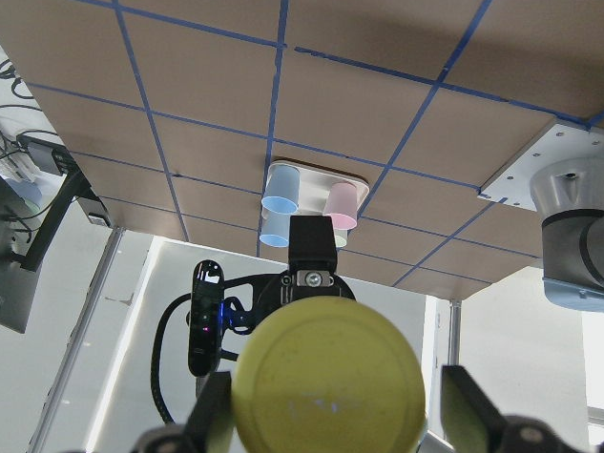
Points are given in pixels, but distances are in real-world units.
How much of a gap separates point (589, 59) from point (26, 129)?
47.30 inches

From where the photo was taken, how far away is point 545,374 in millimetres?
2350

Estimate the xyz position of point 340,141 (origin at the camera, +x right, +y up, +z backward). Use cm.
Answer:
(7.1, 15.8, -82.7)

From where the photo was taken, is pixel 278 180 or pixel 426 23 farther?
pixel 278 180

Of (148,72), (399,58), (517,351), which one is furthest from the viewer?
(517,351)

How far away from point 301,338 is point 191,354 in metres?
0.246

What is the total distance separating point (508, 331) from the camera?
94.82 inches

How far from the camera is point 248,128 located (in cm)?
84.1

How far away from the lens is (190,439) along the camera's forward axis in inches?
4.27

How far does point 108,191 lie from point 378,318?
48.35 inches

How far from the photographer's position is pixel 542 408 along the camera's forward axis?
2289 millimetres

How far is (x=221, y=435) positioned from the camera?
12.5 cm

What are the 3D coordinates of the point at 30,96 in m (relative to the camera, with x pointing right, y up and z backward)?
(-0.586, 0.280, -0.954)

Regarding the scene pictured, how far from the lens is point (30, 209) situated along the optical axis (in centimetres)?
125.1

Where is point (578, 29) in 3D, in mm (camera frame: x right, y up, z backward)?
(334, 239, -531)

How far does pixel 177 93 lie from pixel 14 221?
2.297 ft

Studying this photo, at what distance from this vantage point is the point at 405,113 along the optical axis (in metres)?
0.724

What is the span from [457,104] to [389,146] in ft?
0.512

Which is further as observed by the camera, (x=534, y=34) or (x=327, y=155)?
(x=327, y=155)

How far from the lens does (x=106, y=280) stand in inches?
55.60

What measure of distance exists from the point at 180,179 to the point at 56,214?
38.7 cm

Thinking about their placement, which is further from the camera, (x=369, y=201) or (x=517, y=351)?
(x=517, y=351)

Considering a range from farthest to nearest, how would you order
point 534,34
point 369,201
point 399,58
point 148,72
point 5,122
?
1. point 5,122
2. point 369,201
3. point 148,72
4. point 399,58
5. point 534,34
